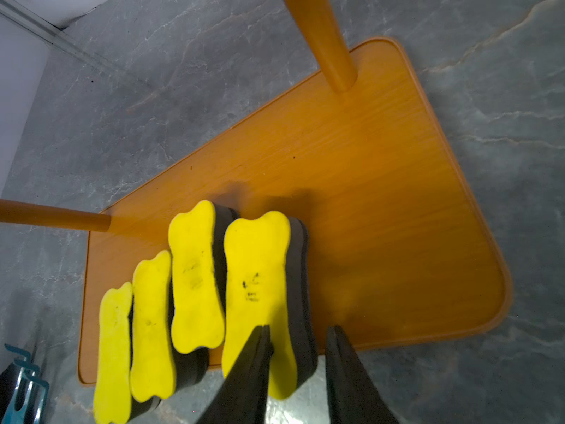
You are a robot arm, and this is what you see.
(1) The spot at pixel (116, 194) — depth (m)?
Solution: 0.249
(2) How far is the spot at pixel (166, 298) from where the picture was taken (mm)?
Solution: 135
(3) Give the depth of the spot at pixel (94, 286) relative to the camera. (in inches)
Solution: 8.7
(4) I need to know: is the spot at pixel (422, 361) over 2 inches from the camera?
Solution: yes
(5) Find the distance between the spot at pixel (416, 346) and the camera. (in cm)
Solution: 9.7
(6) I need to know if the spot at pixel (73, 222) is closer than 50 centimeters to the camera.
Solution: yes
